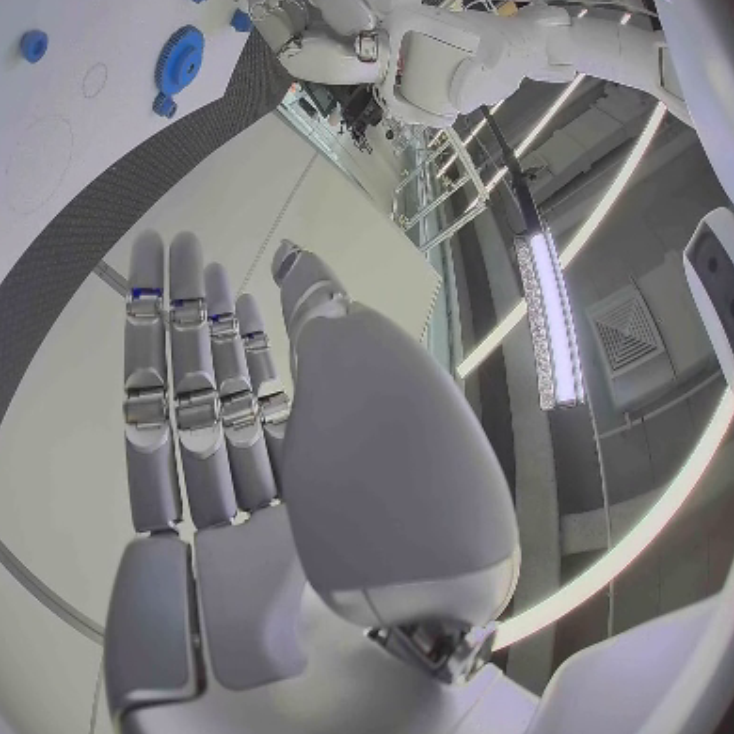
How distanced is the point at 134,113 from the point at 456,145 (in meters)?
1.545

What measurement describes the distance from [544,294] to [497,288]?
2.223 meters

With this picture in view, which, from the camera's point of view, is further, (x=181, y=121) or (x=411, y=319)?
(x=411, y=319)

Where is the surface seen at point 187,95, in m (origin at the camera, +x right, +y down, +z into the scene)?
(-0.202, -0.262, 0.181)

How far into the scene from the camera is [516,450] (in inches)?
80.79

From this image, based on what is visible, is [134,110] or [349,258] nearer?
[134,110]

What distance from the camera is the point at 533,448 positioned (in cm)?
192.6

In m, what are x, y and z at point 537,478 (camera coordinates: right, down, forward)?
(1.426, 0.741, 1.827)

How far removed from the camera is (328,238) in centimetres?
119.5

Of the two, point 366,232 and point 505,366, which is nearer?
point 366,232

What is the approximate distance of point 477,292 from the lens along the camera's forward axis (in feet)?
8.920

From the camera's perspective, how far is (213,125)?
0.993ft

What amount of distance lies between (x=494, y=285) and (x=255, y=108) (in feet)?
8.913

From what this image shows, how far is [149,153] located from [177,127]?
5.3cm

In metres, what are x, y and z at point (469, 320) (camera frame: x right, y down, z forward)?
(1.130, -0.387, 2.687)

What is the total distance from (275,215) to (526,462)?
92.24 inches

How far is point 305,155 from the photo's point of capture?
40.58 inches

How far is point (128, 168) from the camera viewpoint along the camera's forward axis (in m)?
0.167

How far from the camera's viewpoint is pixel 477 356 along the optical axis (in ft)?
5.871

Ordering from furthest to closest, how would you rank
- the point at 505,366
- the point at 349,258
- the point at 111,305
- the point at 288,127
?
the point at 505,366, the point at 349,258, the point at 288,127, the point at 111,305

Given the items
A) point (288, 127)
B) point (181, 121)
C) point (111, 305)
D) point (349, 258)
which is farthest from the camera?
point (349, 258)

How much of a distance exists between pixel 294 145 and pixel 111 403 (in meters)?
1.179

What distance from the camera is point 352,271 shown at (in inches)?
51.51
